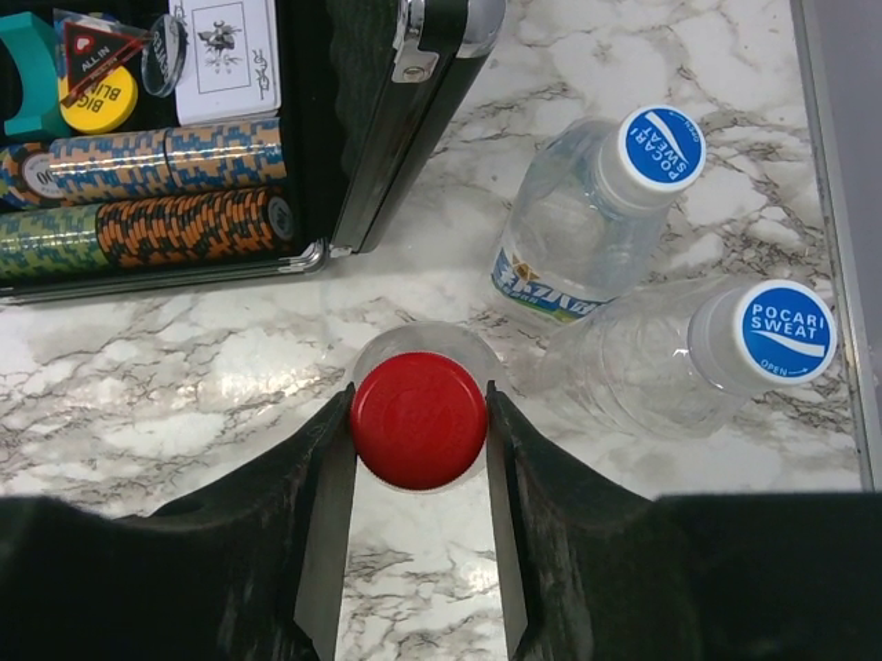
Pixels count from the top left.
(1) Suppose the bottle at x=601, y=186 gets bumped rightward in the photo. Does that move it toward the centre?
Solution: No.
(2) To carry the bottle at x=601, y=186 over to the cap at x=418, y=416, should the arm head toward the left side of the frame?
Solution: Yes.
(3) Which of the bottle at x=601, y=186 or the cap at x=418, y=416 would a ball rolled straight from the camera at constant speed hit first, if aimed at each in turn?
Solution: The cap.
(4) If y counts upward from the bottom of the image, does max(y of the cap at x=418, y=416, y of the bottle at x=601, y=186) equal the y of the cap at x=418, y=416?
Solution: No.
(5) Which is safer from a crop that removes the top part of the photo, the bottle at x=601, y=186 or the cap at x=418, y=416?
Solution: The cap.
